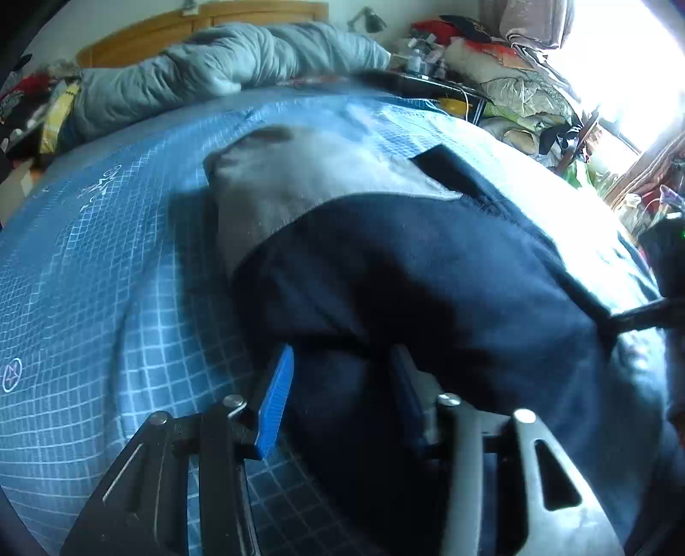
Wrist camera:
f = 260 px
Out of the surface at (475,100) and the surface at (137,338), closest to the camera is the surface at (137,338).
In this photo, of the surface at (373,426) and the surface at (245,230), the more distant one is the surface at (245,230).
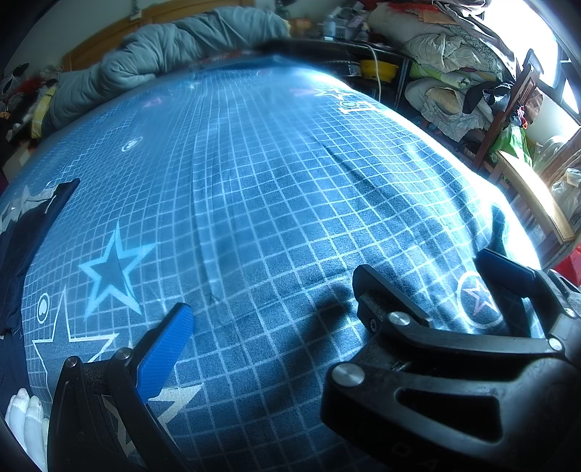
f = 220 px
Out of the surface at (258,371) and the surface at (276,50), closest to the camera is the surface at (258,371).
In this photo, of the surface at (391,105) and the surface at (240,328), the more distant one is the surface at (391,105).
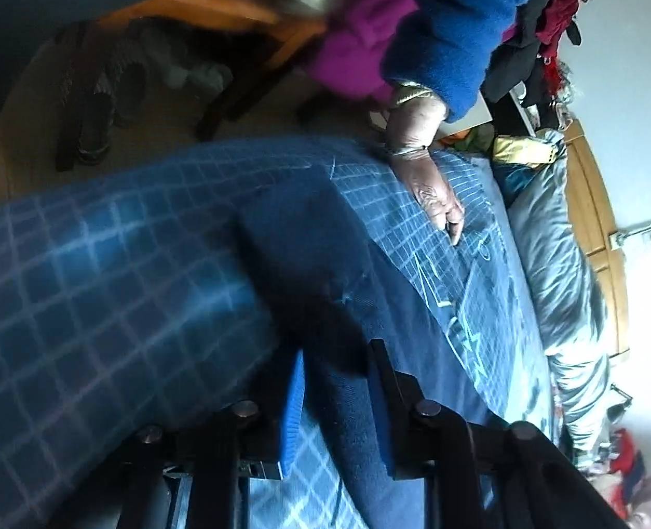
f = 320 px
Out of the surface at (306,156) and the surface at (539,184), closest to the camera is the surface at (306,156).
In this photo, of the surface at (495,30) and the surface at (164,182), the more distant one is the surface at (495,30).
